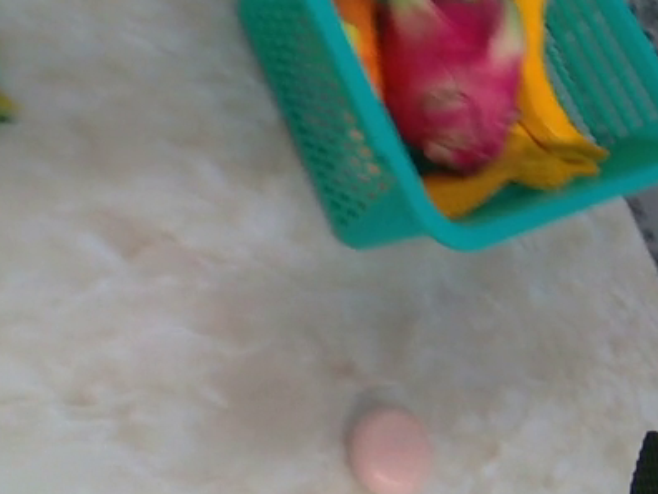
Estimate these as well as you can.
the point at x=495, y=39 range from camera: 41 cm
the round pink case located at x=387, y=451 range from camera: 36 cm
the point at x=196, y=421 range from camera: 33 cm
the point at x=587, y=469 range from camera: 47 cm
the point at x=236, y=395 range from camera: 34 cm
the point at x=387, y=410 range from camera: 37 cm
